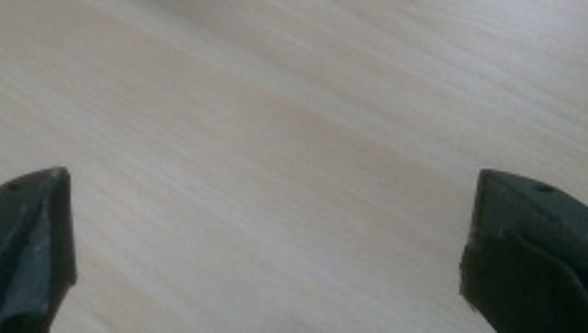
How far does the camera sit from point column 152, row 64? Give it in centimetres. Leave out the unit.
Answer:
20.5
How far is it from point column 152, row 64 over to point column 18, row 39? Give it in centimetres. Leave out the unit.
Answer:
6.2
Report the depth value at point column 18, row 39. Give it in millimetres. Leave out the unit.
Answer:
213
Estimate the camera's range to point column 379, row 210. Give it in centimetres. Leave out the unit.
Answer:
17.0
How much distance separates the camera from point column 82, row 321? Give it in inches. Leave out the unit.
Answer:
5.8
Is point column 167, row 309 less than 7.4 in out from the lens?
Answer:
Yes.
